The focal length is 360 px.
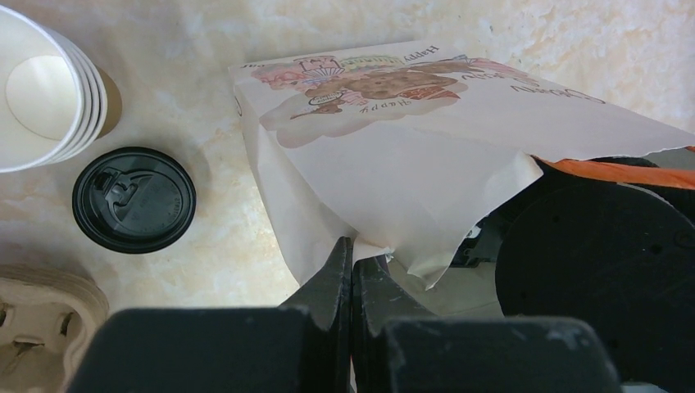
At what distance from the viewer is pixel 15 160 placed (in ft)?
0.669

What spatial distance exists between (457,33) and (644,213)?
0.360 metres

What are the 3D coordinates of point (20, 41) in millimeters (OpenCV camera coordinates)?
(-213, -99, 224)

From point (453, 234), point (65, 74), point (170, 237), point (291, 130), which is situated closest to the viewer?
point (453, 234)

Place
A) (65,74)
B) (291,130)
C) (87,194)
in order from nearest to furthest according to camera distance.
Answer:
1. (291,130)
2. (65,74)
3. (87,194)

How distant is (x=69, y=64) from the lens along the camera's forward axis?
191 millimetres

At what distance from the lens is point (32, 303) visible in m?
0.263

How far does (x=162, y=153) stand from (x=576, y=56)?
1.653 feet

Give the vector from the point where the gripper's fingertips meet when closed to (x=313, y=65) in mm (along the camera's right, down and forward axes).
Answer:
(-35, -133, 159)

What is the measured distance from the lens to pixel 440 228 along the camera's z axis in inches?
4.52

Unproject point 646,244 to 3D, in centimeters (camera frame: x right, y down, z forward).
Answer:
(7.6, 1.2, 9.0)

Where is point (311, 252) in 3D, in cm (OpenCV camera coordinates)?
(-1.8, 2.4, 15.1)

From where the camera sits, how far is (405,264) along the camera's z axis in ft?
0.397

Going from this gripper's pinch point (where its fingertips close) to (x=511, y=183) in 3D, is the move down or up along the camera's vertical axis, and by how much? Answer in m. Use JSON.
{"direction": "up", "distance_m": 0.023}

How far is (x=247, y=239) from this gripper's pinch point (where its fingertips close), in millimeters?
251

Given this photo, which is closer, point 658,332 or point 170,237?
point 658,332

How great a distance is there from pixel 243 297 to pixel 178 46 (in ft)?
0.846

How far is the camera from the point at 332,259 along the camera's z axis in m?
0.112

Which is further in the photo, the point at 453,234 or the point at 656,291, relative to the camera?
the point at 453,234

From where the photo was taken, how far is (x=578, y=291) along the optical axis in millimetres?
99

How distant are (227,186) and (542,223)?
30.8 centimetres

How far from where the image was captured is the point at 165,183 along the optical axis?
1.035ft

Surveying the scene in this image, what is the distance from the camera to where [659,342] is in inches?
3.28

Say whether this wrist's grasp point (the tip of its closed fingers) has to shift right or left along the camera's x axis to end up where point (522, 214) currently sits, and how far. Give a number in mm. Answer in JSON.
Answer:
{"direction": "right", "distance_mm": 55}

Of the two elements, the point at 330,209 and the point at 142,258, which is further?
the point at 142,258

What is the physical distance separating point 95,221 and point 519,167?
33.2 cm

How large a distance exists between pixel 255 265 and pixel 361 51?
247 mm
